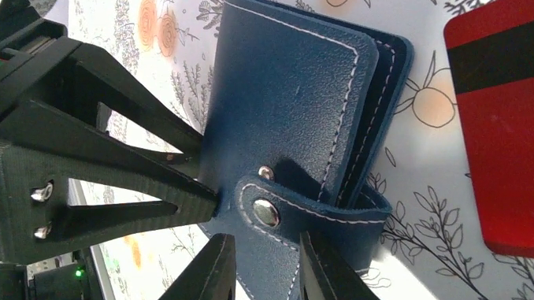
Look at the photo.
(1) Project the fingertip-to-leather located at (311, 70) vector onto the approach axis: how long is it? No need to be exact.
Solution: 2cm
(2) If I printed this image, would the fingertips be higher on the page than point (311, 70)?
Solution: no
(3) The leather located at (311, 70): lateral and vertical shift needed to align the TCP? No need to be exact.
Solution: 1cm to the right and 5cm up
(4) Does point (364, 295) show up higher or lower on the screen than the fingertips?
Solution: lower
